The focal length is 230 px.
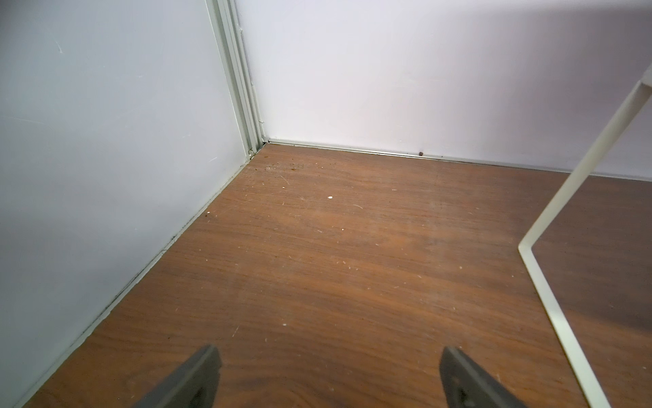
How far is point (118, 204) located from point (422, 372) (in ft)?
1.107

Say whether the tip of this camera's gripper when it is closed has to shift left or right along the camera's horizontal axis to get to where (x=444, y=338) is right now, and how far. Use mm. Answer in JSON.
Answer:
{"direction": "right", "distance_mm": 96}

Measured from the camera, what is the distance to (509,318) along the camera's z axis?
0.636 feet

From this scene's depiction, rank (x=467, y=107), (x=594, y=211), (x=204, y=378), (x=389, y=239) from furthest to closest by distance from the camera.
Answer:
(x=467, y=107) → (x=594, y=211) → (x=389, y=239) → (x=204, y=378)

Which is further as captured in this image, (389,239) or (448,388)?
(389,239)

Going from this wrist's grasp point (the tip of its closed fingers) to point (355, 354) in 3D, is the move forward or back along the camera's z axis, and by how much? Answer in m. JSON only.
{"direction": "forward", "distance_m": 0.082}

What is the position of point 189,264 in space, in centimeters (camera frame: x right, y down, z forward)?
(-15.4, 5.4, 25.9)

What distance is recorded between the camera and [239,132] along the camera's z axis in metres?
0.422

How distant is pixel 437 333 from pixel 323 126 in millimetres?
367

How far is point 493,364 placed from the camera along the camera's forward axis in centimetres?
17.0

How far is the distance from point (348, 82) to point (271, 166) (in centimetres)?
18.6

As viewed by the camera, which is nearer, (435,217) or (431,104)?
(435,217)

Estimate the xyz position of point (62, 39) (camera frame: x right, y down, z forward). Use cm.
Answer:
(-23.0, -14.2, 20.0)

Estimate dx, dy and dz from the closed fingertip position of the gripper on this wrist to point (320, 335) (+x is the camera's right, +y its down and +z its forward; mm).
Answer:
(-4, 45, 94)

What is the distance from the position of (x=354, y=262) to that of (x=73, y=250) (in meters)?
0.277

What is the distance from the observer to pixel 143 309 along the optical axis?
0.220 metres

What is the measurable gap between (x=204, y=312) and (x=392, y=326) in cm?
17.0

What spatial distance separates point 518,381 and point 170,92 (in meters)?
0.455

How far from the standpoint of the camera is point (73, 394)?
0.170 metres

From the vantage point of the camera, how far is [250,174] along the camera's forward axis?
37.6 cm

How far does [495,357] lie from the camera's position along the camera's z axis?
0.569 ft

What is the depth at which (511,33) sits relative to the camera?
0.989ft

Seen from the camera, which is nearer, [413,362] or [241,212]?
[413,362]

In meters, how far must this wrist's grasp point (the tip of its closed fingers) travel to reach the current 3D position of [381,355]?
0.106

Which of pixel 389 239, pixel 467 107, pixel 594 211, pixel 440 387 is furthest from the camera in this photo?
pixel 467 107

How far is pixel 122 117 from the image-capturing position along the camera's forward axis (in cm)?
25.1

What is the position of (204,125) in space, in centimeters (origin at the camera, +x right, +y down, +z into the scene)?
(-19.1, -12.8, 35.9)
